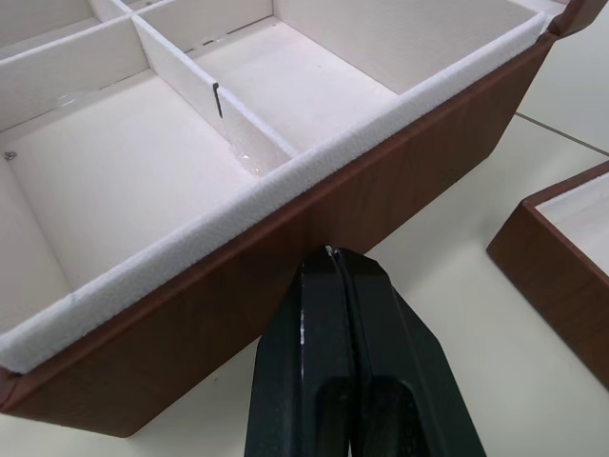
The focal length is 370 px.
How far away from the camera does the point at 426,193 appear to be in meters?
0.133

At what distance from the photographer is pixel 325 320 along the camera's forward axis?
2.49 inches

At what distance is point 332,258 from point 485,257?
7.2 cm

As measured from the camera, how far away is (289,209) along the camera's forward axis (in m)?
0.081

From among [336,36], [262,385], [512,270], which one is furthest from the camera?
[336,36]

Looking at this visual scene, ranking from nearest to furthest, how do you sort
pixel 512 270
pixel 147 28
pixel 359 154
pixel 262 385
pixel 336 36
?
pixel 262 385
pixel 359 154
pixel 512 270
pixel 147 28
pixel 336 36

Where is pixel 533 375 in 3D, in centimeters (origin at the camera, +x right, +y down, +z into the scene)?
(6.8, 4.4, 10.9)

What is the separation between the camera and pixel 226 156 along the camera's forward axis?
0.156 metres

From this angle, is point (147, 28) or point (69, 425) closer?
point (69, 425)

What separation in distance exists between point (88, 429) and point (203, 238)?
54 millimetres

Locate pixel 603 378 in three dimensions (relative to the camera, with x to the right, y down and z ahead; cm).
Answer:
(8.5, 4.3, 10.4)

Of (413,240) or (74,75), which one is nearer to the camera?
(413,240)

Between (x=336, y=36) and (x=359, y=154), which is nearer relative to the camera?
(x=359, y=154)

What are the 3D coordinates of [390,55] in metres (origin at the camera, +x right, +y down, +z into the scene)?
(0.039, -0.077, 0.167)

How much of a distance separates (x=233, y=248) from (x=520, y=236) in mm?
86

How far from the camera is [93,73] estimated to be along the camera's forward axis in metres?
0.175

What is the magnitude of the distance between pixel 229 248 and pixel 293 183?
0.063ft

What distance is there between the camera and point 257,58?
0.640ft

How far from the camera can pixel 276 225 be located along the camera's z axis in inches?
3.13

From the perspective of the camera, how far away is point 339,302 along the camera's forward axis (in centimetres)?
6.7

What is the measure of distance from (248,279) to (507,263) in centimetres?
8.7

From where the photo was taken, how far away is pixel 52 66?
0.163 m

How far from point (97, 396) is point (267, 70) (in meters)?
0.163
